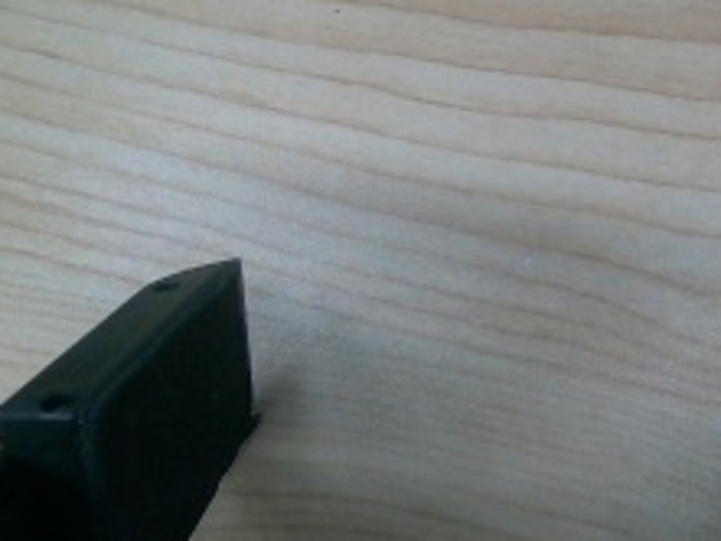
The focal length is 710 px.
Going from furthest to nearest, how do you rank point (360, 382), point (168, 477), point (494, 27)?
point (494, 27) > point (360, 382) > point (168, 477)

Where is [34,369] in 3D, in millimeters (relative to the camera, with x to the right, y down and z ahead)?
(-47, 15, 113)

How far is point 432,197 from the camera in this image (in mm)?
117

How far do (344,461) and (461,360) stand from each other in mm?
22

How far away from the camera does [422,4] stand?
13.8cm

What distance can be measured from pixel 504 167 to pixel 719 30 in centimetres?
5.2

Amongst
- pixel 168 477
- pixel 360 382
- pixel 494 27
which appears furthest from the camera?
pixel 494 27

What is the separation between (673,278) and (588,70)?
4.4cm

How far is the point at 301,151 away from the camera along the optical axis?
0.125m

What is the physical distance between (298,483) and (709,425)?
0.058 m

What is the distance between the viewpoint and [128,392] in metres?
0.067

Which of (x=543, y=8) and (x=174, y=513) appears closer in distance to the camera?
(x=174, y=513)

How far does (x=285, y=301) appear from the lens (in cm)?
11.2

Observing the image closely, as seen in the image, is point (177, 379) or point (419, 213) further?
point (419, 213)

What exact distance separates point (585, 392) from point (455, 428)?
1.9 centimetres

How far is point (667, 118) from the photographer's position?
4.64 inches

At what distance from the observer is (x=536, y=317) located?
10.5 centimetres

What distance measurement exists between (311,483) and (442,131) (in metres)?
0.062

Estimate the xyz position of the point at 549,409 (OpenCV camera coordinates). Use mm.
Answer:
(27, 20, 98)

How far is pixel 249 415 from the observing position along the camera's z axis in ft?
0.339

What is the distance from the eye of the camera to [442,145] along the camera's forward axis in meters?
0.122

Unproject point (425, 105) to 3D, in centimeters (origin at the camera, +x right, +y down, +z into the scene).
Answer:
(1.2, -2.9, 12.6)
